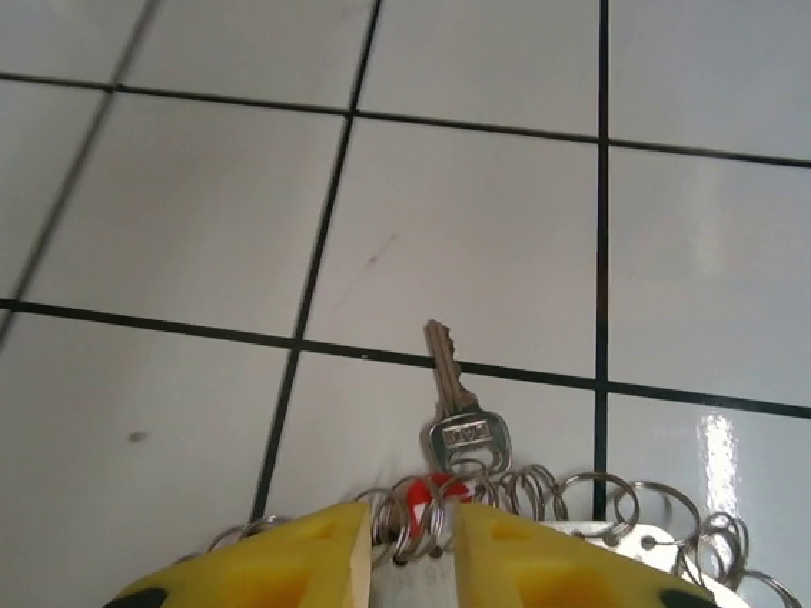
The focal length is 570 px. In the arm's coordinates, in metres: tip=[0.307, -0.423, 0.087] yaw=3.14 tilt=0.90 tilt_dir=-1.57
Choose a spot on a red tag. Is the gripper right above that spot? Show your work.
Red tag: pixel (431, 489)
Spot straight below the gripper: (411, 552)
Offset right in the image ≈ 0.006 m
Offset up in the image ≈ 0.017 m
Image right, in the arm's axes = (cos(yaw), sin(yaw)) = (cos(3.14), sin(3.14)) = (-1.000, 0.002)
Image up, in the arm's axes = (-sin(yaw), cos(yaw)) = (-0.002, -1.000)
Move = offset right · image right + offset up · image up = 0.006 · (-1.000, 0.002) + 0.017 · (-0.002, -1.000) = (-0.006, -0.017) m
Goal = tip + move = (0.307, -0.423) + (-0.006, -0.017) = (0.301, -0.440) m
Length of the move = √((-0.006)² + (-0.017)²) = 0.018 m
Lined up (within 0.02 m)? 0.018 < 0.02, so yes
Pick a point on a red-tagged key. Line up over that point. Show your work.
Red-tagged key: pixel (454, 408)
Spot straight below the gripper: (411, 552)
Offset right in the image ≈ 0.014 m
Offset up in the image ≈ 0.043 m
Image right, in the arm's axes = (cos(yaw), sin(yaw)) = (cos(3.14), sin(3.14)) = (-1.000, 0.002)
Image up, in the arm's axes = (-sin(yaw), cos(yaw)) = (-0.002, -1.000)
Move = offset right · image right + offset up · image up = 0.014 · (-1.000, 0.002) + 0.043 · (-0.002, -1.000) = (-0.014, -0.043) m
Goal = tip + move = (0.307, -0.423) + (-0.014, -0.043) = (0.293, -0.466) m
Length of the move = √((-0.014)² + (-0.043)²) = 0.045 m
Already lined up (within 0.02 m)? 0.045 ≥ 0.02, so no
